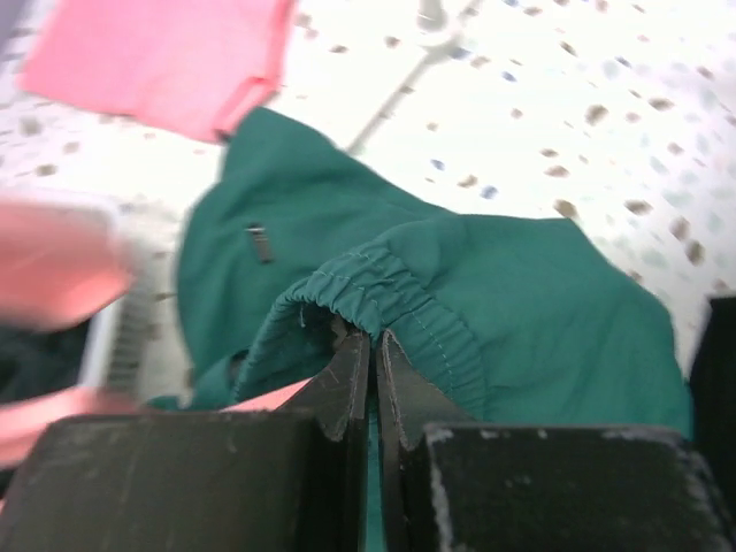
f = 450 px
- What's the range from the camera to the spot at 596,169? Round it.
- Approximately 42 cm
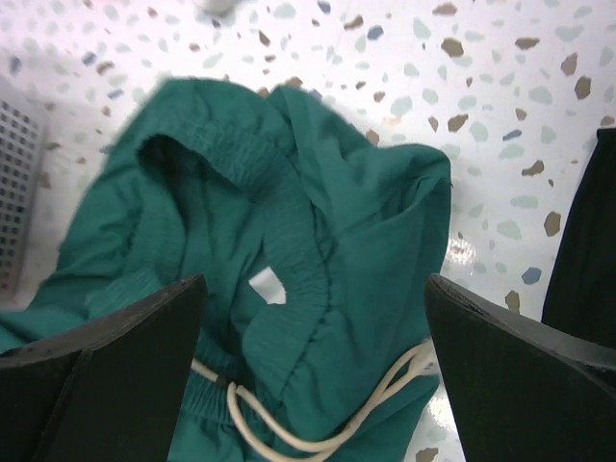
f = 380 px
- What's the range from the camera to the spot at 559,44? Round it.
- Approximately 32 cm
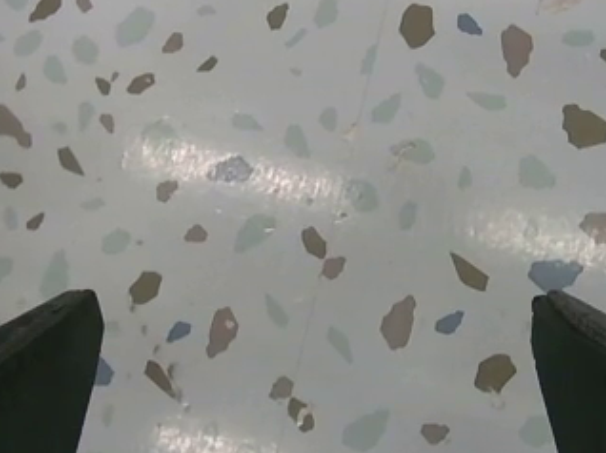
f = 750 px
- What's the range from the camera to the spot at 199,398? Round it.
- Approximately 30 cm
